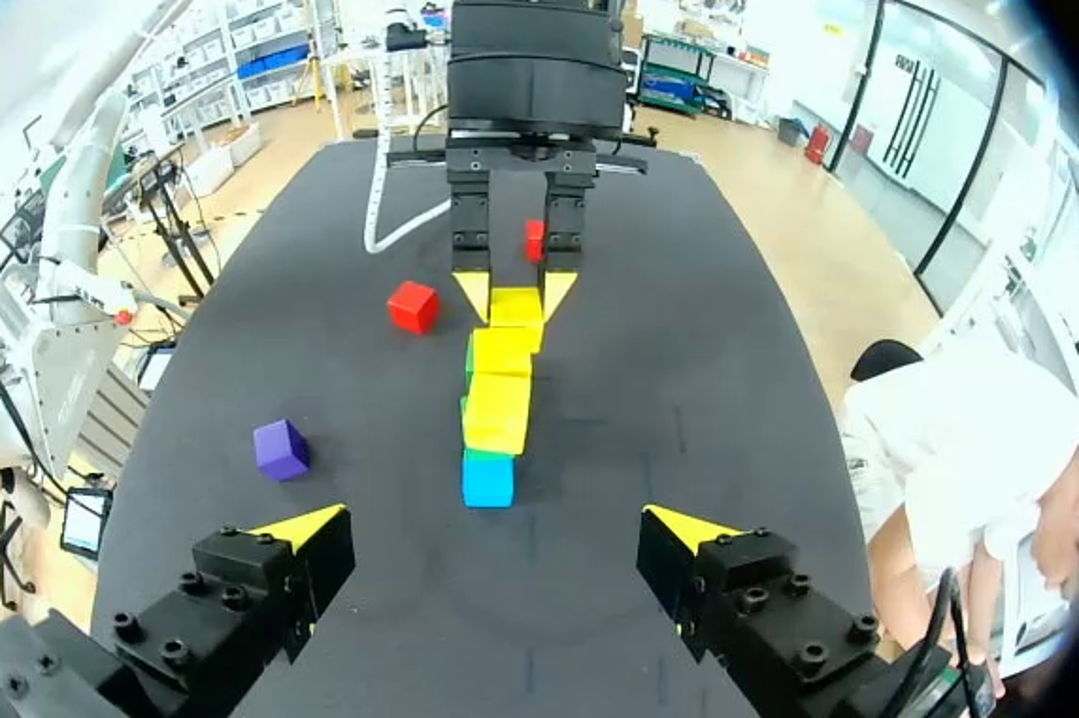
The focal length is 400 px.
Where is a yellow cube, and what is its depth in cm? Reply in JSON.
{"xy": [495, 409], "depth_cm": 19.4}
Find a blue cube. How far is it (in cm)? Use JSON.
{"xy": [487, 472], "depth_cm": 23.5}
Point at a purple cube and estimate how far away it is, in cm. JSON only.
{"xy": [282, 453], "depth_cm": 23.3}
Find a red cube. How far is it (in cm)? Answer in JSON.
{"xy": [415, 302], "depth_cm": 31.6}
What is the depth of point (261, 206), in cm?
186.3
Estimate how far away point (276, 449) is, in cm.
23.4
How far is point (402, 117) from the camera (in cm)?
243.7
